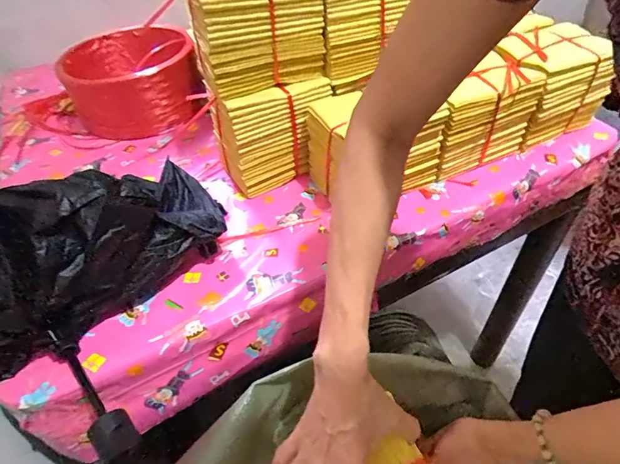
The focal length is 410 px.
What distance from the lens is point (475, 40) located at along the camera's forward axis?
29.6 cm

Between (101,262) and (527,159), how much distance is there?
64.6 cm

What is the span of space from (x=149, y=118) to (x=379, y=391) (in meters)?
0.670

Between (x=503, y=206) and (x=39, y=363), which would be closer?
(x=39, y=363)

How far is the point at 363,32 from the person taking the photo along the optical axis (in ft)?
1.889

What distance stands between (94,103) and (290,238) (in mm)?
505

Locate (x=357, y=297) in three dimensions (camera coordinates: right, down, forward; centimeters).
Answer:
(4.4, 6.1, 37.8)

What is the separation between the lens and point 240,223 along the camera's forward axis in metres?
0.613

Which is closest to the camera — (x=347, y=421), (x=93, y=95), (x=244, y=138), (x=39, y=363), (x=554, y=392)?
(x=347, y=421)

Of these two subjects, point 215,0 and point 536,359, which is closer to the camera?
point 215,0

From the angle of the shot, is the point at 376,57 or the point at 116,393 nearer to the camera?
the point at 116,393

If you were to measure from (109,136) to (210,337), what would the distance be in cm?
52.6

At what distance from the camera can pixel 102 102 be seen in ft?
2.532

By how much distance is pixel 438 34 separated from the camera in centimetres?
29.7

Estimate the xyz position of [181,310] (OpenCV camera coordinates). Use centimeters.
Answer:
(-15.7, 9.6, 50.2)

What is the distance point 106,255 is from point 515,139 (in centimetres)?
61.4

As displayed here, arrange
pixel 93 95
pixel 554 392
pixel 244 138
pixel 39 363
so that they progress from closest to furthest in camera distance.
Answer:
pixel 39 363 → pixel 244 138 → pixel 554 392 → pixel 93 95

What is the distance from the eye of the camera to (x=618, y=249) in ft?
1.472

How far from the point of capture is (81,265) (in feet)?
1.407

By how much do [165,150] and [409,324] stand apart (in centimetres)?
79.8

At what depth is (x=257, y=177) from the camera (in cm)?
63.7

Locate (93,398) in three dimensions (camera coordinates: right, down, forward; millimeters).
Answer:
(-235, 182, 445)

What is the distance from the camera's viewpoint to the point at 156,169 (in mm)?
730
